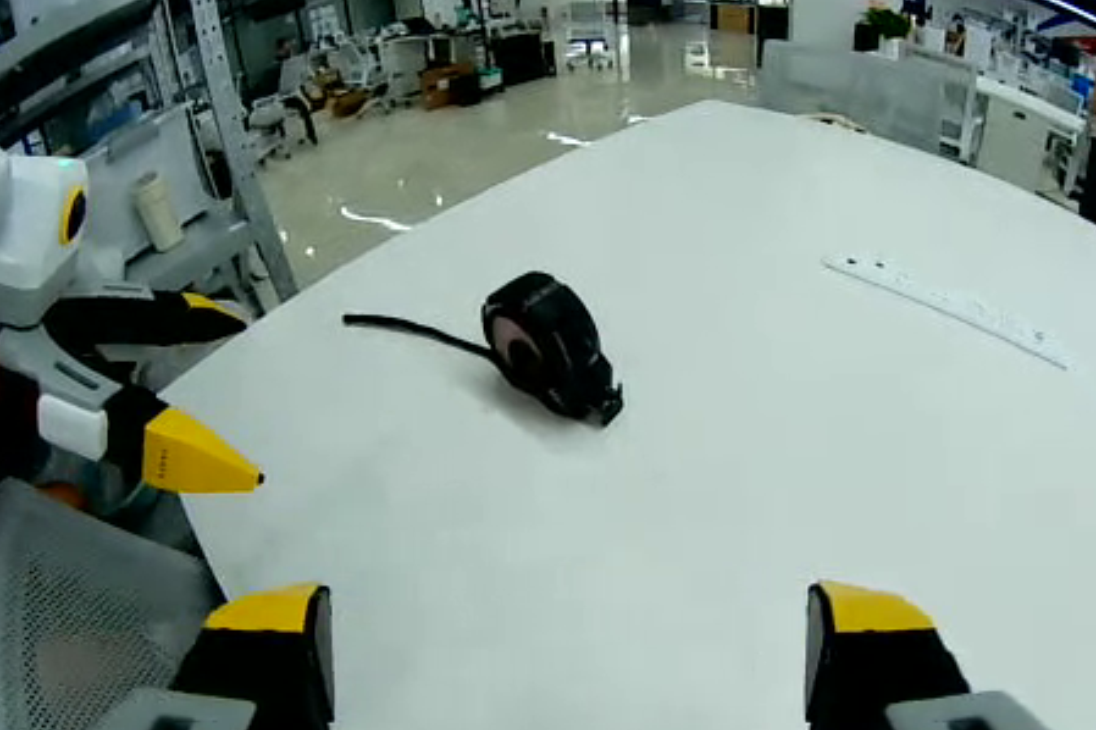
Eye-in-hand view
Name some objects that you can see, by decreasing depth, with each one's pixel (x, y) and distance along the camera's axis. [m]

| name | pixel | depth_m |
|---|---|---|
| office chair | [589, 32] | 5.214 |
| office chair | [281, 123] | 3.862 |
| green potted plant | [887, 25] | 2.549 |
| white ruler | [877, 272] | 0.470 |
| black tape measure | [540, 335] | 0.322 |

